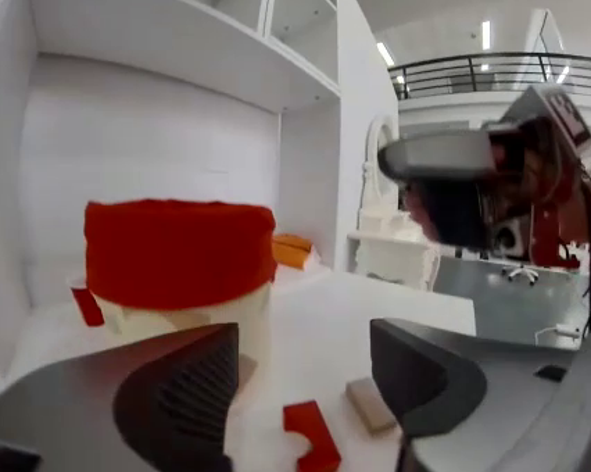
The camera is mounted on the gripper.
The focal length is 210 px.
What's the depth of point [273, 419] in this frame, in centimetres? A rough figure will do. 15
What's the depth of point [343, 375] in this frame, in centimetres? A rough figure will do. 20
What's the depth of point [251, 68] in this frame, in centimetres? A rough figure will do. 36
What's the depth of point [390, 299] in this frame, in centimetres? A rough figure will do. 38
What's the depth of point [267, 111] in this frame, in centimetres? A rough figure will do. 59
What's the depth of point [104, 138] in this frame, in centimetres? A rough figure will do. 29
